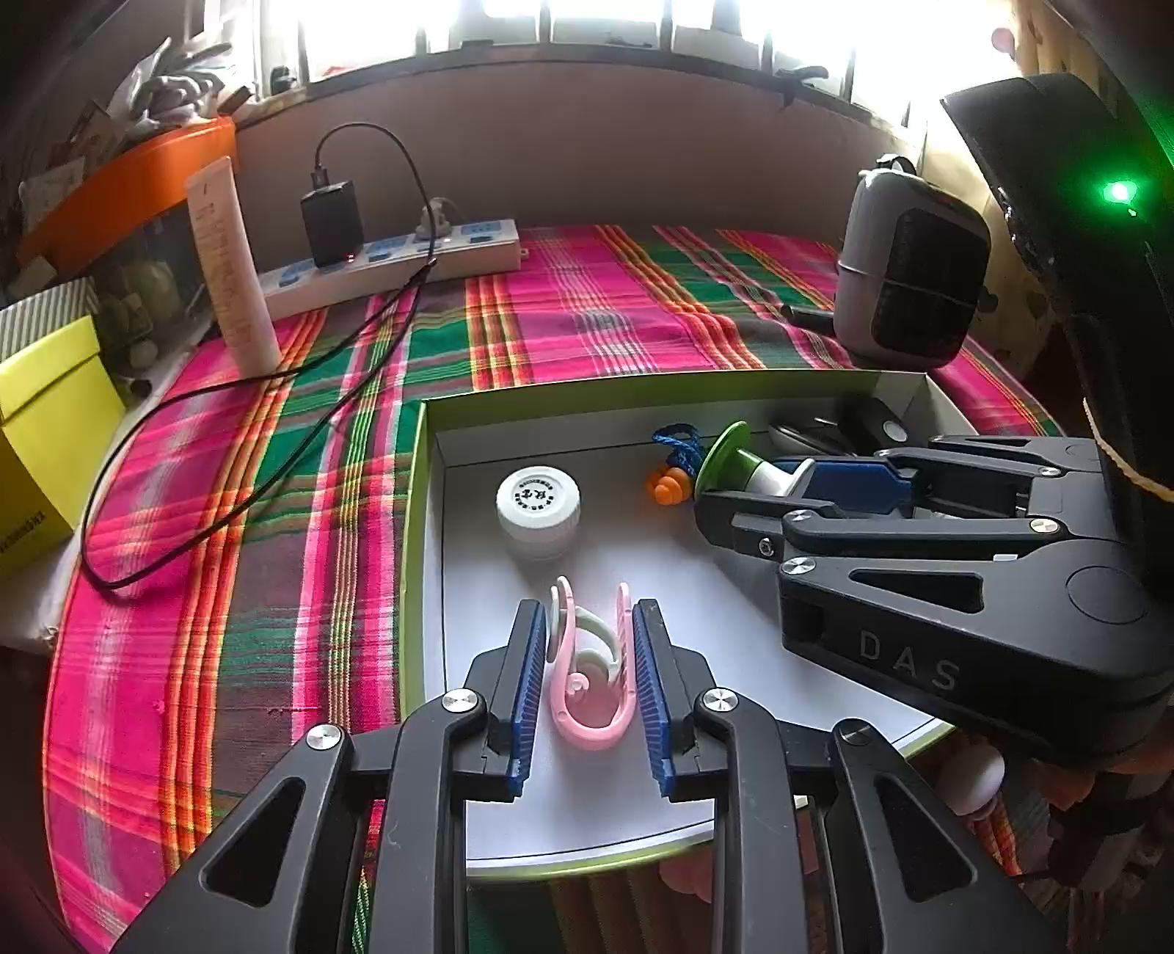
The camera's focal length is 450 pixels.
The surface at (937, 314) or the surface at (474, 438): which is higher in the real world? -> surface at (937, 314)
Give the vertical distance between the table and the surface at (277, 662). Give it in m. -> 0.000
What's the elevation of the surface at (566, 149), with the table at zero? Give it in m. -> 0.077
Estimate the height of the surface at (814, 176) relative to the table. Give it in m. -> 0.081
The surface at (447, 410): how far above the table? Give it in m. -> 0.030
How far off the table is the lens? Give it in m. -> 0.129
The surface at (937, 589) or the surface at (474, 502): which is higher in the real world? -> surface at (937, 589)
